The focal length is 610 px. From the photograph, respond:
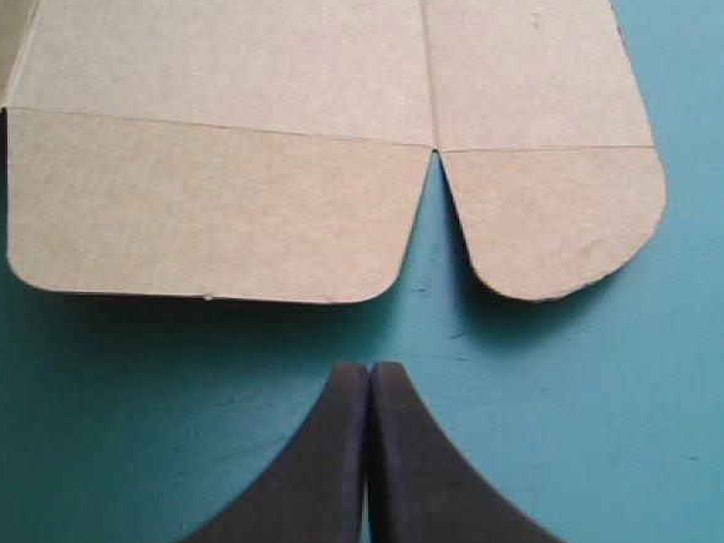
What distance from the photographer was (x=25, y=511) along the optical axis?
0.210 meters

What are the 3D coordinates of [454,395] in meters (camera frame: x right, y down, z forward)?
(0.034, 0.045, 0.227)

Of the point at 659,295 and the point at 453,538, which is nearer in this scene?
the point at 453,538

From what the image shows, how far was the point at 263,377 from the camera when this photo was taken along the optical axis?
22.9 centimetres

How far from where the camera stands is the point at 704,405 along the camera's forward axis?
0.226 metres

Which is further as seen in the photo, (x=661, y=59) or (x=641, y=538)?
(x=661, y=59)

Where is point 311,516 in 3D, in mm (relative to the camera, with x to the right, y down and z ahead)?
(-6, 27, 71)

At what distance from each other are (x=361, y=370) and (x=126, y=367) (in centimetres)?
14.8

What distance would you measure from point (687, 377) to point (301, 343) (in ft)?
0.471

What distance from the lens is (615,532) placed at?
0.207m

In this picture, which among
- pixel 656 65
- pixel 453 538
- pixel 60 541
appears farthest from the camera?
pixel 656 65

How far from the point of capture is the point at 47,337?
9.33 inches

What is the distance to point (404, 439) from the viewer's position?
0.295 ft

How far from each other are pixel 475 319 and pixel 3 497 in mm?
177

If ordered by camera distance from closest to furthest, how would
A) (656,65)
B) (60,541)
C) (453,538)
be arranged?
1. (453,538)
2. (60,541)
3. (656,65)

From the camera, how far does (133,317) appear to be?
9.47 inches

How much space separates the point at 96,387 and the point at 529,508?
0.158 m

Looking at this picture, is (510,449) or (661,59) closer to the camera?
(510,449)

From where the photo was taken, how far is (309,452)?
8.6 centimetres

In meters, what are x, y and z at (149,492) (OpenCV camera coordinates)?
(-0.072, 0.075, 0.213)

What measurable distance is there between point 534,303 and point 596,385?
37 mm

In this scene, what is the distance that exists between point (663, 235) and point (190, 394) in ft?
0.656

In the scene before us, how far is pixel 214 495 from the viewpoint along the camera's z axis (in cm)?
21.2
